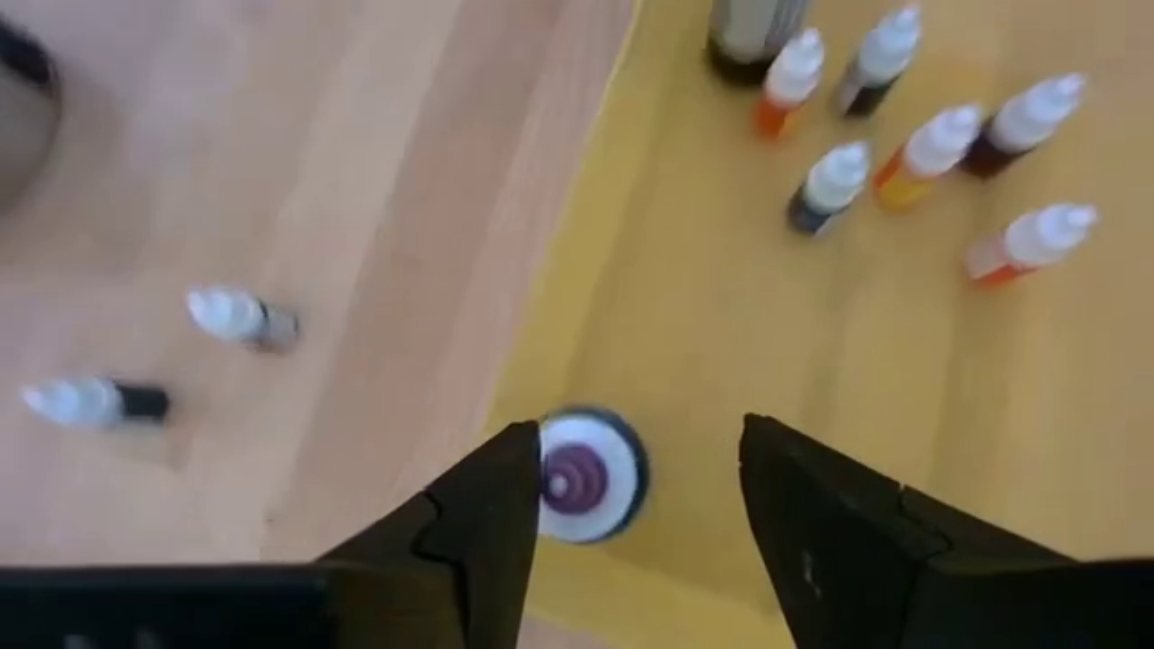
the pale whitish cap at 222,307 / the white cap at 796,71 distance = 219 mm
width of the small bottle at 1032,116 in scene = 18 mm
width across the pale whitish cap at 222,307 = 17 mm
